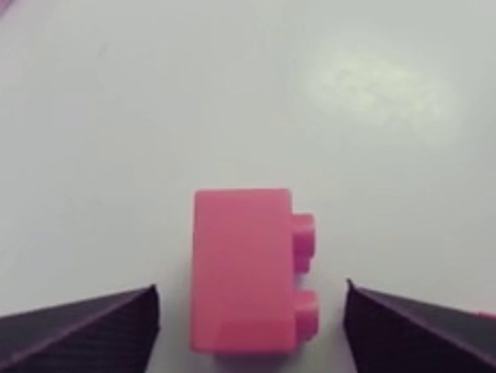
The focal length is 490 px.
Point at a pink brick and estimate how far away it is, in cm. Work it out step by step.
Pixel: (254, 315)
Edge pixels: (254, 189), (254, 352)
Apparent span = 352 − 189 = 163 px
Actual span ≈ 3.0 cm
Distance from the camera = focal length × actual span ÷ apparent span = 490 × 3.0 ÷ 163 = 9.0 cm
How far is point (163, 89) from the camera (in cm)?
14.5
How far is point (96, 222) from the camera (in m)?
0.129
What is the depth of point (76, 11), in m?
0.161
